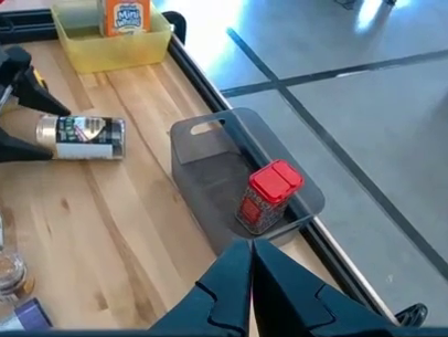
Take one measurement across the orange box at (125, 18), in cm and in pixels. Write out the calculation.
Real size ≈ 7.9 cm
Edge pixels: (102, 18), (149, 18)
Apparent size = 149 − 102 = 47 px
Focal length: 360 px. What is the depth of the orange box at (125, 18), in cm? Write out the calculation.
Distance from the camera = focal length × real size ÷ apparent size = 360 × 7.9 ÷ 47 = 60.5 cm
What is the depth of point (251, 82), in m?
2.20
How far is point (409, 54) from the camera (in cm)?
283.2
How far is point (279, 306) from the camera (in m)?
0.07
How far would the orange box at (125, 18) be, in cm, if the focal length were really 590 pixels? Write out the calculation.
Distance from the camera = focal length × real size ÷ apparent size = 590 × 7.9 ÷ 47 = 99.2 cm
